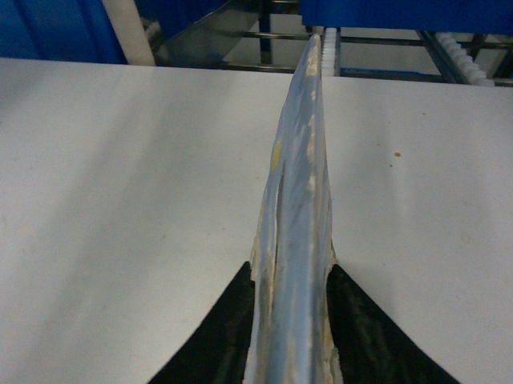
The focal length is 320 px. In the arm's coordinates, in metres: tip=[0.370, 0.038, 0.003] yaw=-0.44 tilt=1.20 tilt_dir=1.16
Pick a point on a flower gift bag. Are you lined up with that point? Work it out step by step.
Flower gift bag: at (296, 184)
Spot straight below the gripper: (292, 271)
Gap right in the image: about 0.002 m
Gap up in the image: about 0.014 m
Image right, in the arm's axes = (cos(yaw), sin(yaw)) = (cos(-0.44), sin(-0.44)) = (0.905, -0.426)
Image up, in the arm's axes = (-sin(yaw), cos(yaw)) = (0.426, 0.905)
Move = gap right * image right + gap up * image up = 0.002 * (0.905, -0.426) + 0.014 * (0.426, 0.905) = (0.008, 0.012) m
Goal = tip + move = (0.370, 0.038) + (0.008, 0.012) = (0.378, 0.050) m
Distance to move = sqrt(0.008^2 + 0.012^2) = 0.014 m
Lined up (within 0.02 m)? 0.014 < 0.02, so yes
